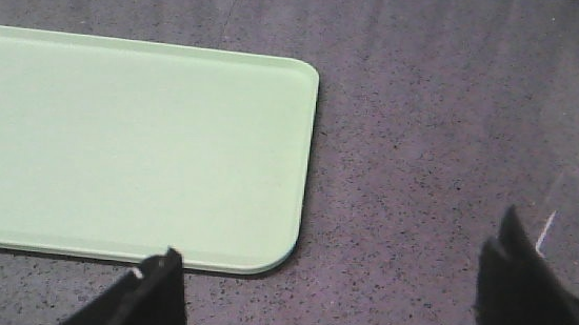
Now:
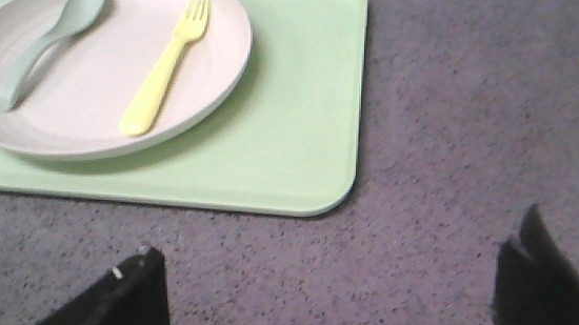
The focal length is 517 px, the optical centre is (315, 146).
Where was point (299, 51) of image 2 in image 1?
[252, 120]
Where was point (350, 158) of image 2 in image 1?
[293, 220]
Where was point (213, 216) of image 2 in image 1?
hidden
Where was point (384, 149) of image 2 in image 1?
[327, 214]
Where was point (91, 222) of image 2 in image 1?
[27, 276]
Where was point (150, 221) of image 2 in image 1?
[89, 277]
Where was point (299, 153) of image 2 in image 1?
[245, 214]
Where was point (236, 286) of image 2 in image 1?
out of view
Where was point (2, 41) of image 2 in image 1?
out of view
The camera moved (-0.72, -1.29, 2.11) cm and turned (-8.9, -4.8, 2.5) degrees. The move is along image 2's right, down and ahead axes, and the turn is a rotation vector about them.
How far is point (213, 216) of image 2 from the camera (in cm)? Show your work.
In image 1: hidden, so can't triangulate
Depth ≈ 33.5 cm
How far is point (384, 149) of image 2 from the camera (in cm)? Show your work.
In image 1: (327, 214)
Lens distortion: small
Corrected for the turn = (327, 214) rotated by (8.9, 4.8, -2.5) degrees = (372, 132)
Disparity in y = 132 - 149 = -17 px
Pixels from centre = 132 - 146 = -14 px
Depth = (focal length · move down - pixels from centre · move ahead) / disparity = (517 · (-1.29) - (-14) · 2.11) / (-17) = (-666.93 - (-29.54)) / (-17) = -637.39 / (-17) = 37.5 cm
